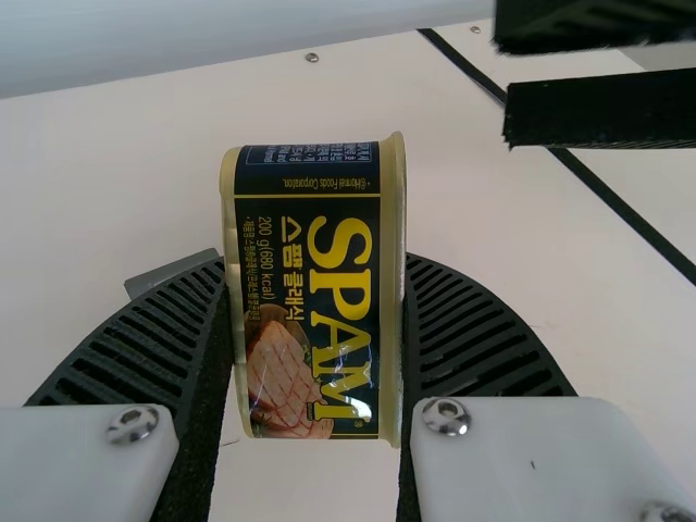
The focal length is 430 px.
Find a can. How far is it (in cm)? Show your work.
Location: (315, 295)
Endpoints: (312, 145), (312, 437)
Size in pixels = 437 - 145 = 292 px
Physical size ≈ 8.1 cm
Depth = focal length × physical size / size in pixels = 430 × 8.1 / 292 = 11.9 cm
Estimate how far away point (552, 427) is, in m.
0.06
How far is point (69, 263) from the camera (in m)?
0.27
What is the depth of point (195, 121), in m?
0.36
